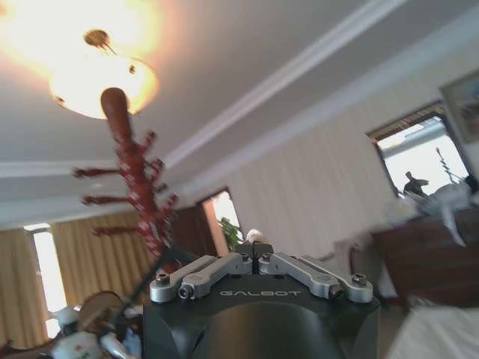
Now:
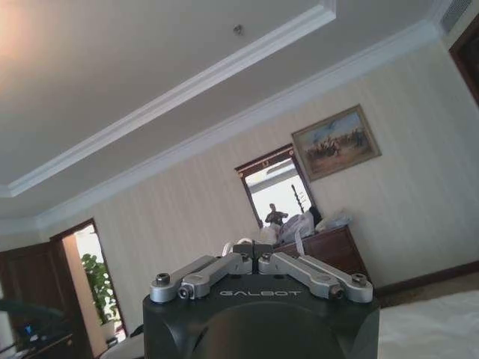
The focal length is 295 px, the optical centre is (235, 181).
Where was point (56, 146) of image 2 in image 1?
[196, 124]
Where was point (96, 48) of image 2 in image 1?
[227, 29]
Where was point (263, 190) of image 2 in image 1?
[402, 153]
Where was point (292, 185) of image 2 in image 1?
[437, 149]
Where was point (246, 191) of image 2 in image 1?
[379, 157]
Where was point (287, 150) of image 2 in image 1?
[433, 108]
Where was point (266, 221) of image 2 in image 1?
[405, 190]
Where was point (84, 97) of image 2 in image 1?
[218, 77]
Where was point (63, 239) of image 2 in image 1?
[205, 204]
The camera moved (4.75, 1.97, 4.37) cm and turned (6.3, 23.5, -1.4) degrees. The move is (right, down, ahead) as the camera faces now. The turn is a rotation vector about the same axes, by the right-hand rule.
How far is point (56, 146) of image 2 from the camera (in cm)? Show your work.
Same point in image 1: (196, 124)
Lens distortion: small
Corrected for the turn = (196, 124) rotated by (-6.3, -23.5, 1.4) degrees = (61, 149)
Shift in x = 61 - 56 = 5 px, too small to triangulate
Estimated depth: about 298.2 cm
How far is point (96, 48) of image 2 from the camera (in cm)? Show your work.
Same point in image 1: (227, 29)
Lens distortion: small
Corrected for the turn = (227, 29) rotated by (-6.3, -23.5, 1.4) degrees = (105, 54)
Shift in x = 105 - 96 = 9 px, too small to triangulate
Estimated depth: about 192.2 cm
